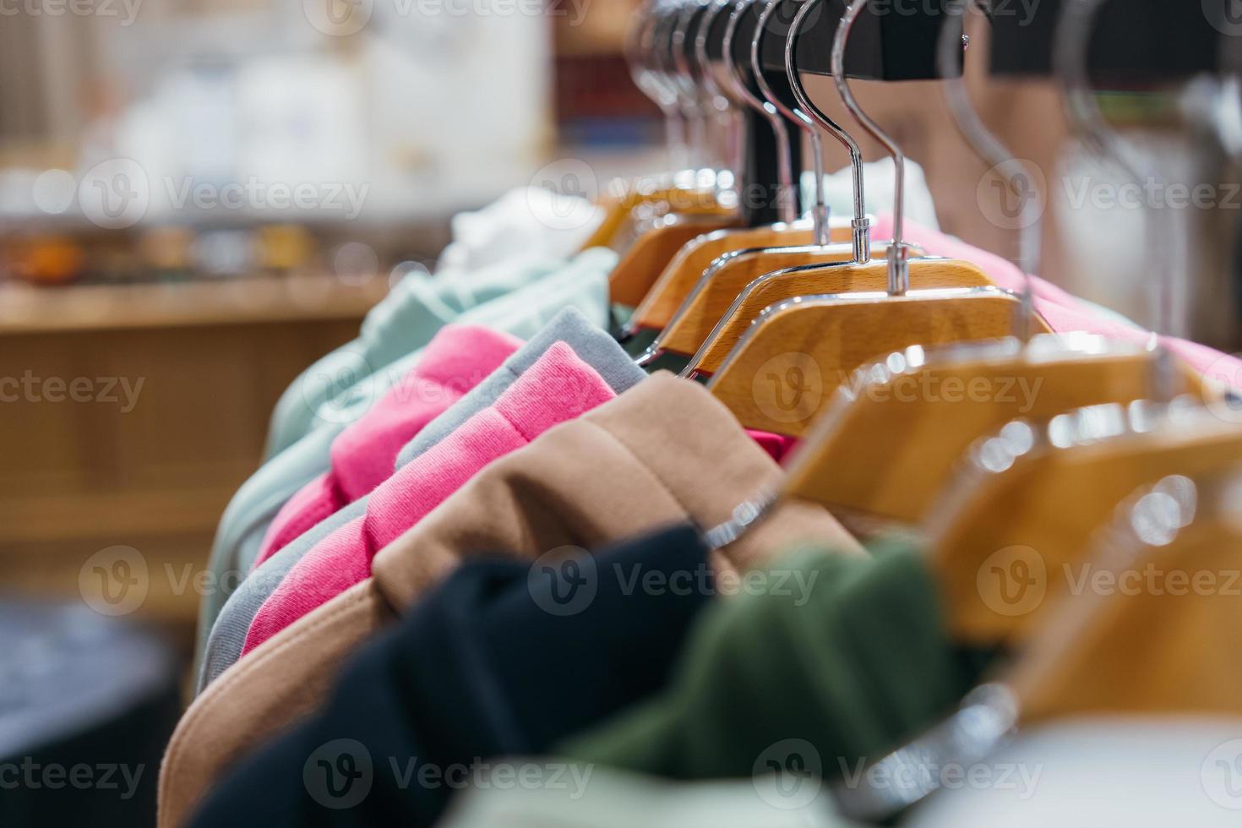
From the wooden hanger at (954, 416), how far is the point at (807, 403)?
about 13.1 centimeters
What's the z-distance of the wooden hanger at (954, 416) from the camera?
about 88.4 centimeters
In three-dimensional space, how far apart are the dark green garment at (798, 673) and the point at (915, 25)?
about 47.4 centimeters
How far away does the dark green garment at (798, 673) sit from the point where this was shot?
about 74.8 centimeters
